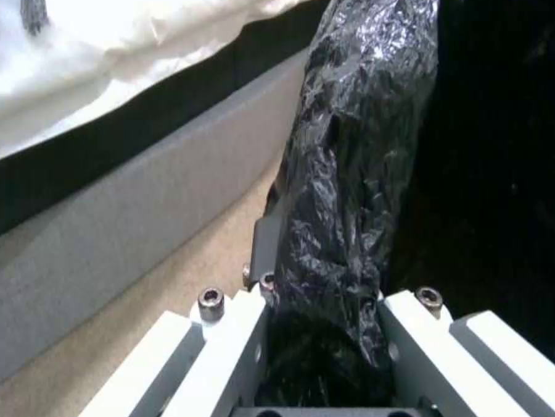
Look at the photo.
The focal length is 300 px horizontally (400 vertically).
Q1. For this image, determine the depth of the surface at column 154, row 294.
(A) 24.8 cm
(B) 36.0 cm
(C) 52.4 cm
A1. C

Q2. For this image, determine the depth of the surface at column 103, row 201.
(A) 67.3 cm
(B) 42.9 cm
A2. B

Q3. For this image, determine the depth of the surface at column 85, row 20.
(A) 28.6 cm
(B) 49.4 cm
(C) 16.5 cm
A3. A

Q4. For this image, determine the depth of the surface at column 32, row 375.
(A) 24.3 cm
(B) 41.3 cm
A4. B

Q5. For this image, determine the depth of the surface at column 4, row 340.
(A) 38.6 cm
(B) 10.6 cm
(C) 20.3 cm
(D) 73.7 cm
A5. A

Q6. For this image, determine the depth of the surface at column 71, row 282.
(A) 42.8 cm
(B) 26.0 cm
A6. A

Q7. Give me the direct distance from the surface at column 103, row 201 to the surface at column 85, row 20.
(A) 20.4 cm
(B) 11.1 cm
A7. A

